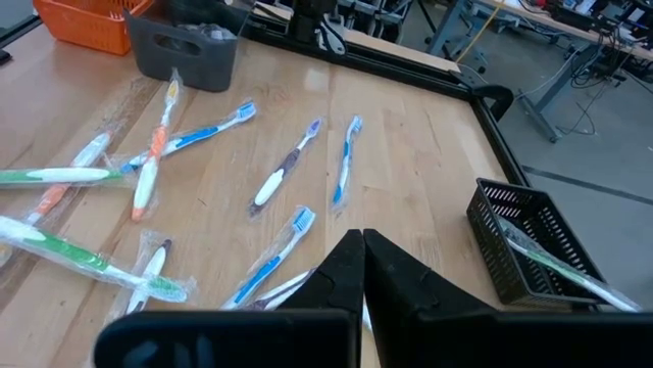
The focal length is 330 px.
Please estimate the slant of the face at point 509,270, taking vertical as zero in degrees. Roughly 12°.
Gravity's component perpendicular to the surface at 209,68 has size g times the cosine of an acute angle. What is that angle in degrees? Roughly 86°.
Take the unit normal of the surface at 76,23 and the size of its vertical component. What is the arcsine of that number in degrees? Roughly 7°.
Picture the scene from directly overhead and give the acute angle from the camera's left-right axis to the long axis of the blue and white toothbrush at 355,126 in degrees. Roughly 77°.
